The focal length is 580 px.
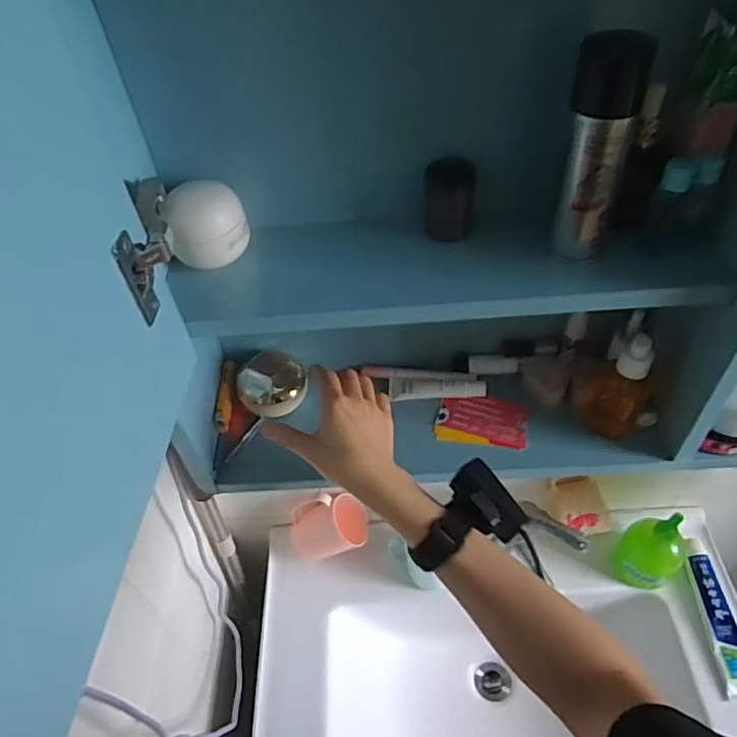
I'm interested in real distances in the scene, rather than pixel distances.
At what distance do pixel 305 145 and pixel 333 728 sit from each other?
74.0 cm

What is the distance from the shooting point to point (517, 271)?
47.1 centimetres

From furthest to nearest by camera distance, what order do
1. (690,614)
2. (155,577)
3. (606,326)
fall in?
(690,614)
(155,577)
(606,326)

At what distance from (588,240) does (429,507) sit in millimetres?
242

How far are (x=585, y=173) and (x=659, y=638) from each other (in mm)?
746

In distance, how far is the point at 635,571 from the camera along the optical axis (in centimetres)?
83.5

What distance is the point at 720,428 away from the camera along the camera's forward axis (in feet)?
1.684

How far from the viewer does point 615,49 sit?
0.349m

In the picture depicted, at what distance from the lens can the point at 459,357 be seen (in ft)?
2.055

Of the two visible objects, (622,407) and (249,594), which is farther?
(249,594)

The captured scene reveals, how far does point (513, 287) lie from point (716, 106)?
7.23 inches

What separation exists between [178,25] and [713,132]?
41.8 cm

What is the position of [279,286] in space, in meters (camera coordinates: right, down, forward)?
(-0.079, -0.073, 0.513)

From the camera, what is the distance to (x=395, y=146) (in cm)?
51.5

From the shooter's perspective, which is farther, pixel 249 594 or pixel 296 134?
pixel 249 594

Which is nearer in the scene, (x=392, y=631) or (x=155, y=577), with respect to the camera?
(x=155, y=577)

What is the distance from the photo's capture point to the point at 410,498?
46.7 centimetres

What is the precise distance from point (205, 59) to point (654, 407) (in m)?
0.525

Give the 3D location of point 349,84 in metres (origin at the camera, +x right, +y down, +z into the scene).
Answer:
(-0.017, -0.252, 0.512)

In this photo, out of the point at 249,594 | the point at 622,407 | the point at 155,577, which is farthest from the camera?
the point at 249,594

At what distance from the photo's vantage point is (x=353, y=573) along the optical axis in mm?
903

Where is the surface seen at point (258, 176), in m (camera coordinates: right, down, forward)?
(-0.097, -0.169, 0.507)

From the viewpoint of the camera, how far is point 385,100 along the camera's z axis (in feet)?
1.685
